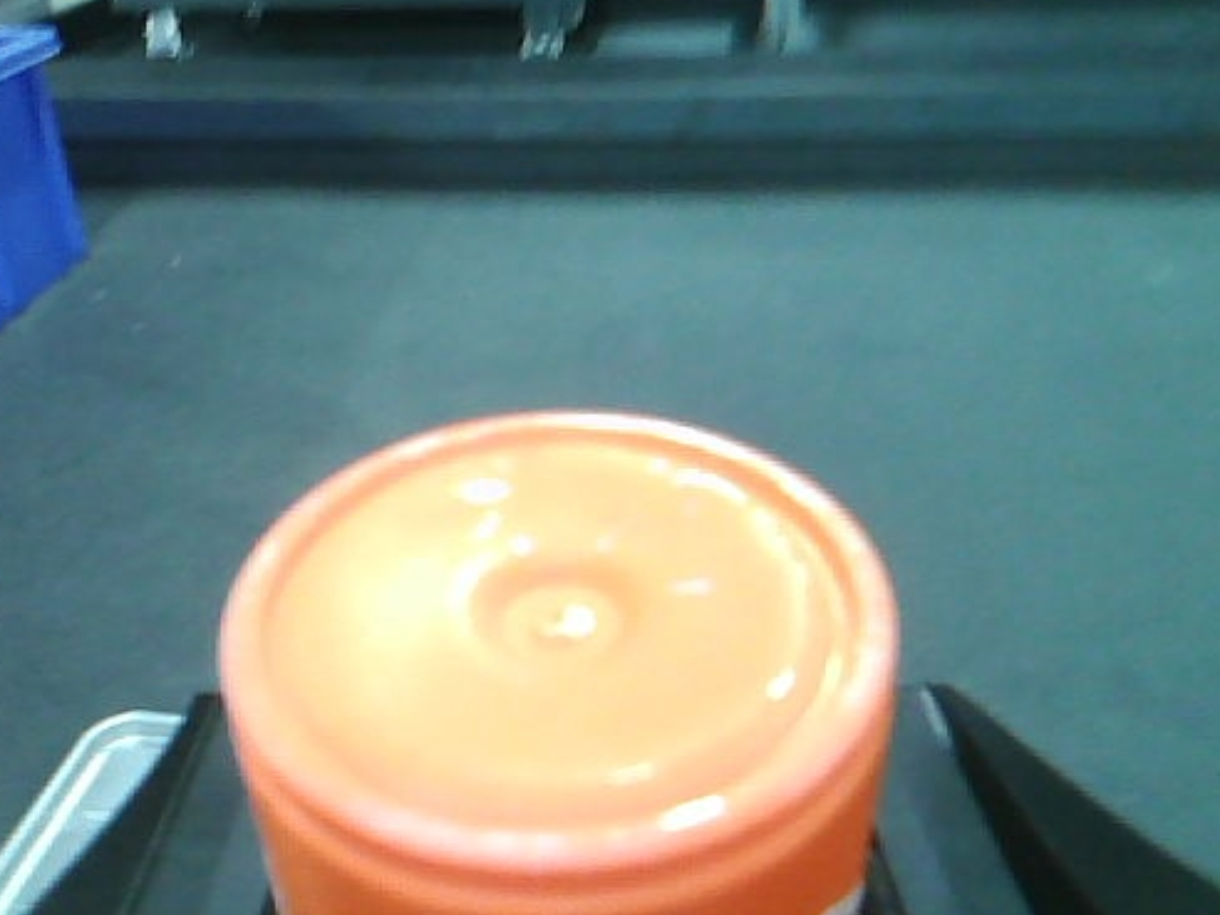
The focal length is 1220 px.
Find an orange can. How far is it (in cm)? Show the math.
Location: (561, 663)
Opposite edges: (236, 742), (886, 742)
Size in pixels = 886 − 236 = 650 px
True size ≈ 4.1 cm
Distance = focal length × true size ÷ size in pixels = 1220 × 4.1 ÷ 650 = 7.7 cm
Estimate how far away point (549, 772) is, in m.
0.074
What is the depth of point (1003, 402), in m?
0.690
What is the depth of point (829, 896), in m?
0.079
